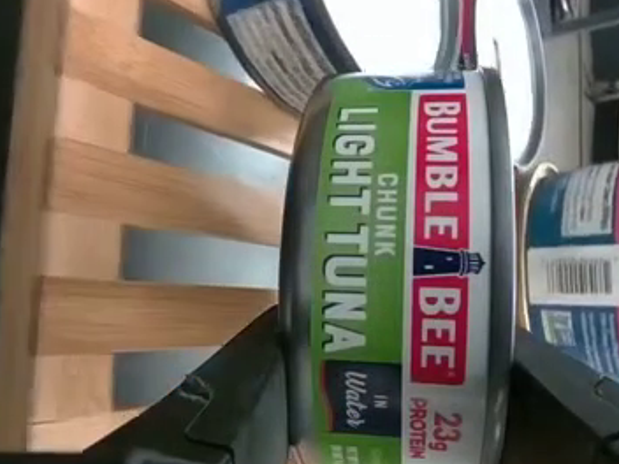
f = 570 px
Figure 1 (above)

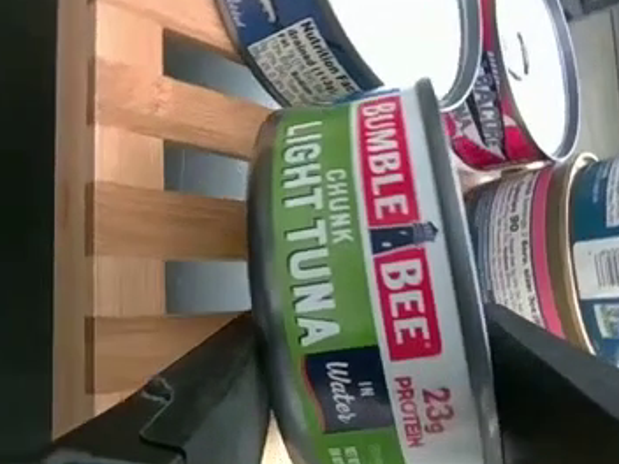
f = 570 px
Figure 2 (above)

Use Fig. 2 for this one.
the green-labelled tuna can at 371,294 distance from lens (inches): 3.2
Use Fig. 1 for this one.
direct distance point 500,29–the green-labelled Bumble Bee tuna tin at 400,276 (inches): 6.8
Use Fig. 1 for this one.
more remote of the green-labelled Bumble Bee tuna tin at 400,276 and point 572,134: point 572,134
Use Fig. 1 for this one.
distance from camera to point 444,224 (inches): 3.2
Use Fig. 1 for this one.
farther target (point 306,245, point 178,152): point 178,152
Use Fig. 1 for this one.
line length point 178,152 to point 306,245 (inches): 2.4
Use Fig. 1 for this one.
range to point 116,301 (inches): 4.6
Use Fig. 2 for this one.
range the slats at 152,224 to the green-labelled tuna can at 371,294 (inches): 2.4
